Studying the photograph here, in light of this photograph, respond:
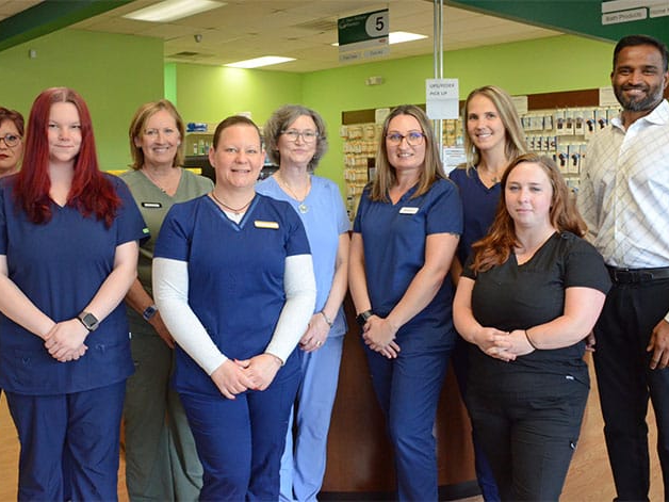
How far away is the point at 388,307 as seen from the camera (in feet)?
8.87

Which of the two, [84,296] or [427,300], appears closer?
[84,296]

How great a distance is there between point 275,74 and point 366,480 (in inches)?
396

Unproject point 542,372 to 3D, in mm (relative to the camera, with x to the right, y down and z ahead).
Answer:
(627, 366, 2232)

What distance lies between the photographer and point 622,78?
8.53 feet

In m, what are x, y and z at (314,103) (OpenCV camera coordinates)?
(-0.34, -2.50, 12.63)

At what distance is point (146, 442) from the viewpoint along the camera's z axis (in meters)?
2.77

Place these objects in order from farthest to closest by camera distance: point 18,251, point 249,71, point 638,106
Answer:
1. point 249,71
2. point 638,106
3. point 18,251

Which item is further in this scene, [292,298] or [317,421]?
[317,421]

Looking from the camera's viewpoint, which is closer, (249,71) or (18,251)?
(18,251)

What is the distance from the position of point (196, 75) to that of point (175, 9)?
378 centimetres

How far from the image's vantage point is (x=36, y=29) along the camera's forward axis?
278 inches

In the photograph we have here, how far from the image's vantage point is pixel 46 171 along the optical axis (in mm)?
2185

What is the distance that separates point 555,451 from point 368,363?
3.18 feet

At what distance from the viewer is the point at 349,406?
124 inches

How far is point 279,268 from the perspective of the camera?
2343 mm

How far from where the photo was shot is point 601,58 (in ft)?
28.9

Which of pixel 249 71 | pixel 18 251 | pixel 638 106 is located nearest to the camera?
pixel 18 251

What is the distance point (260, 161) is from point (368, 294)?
0.69m

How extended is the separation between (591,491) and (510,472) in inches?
48.9

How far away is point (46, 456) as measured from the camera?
2.20 m

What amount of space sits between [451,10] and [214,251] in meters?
6.33

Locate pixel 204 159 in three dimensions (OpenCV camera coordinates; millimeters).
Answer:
(-891, -625, 5066)
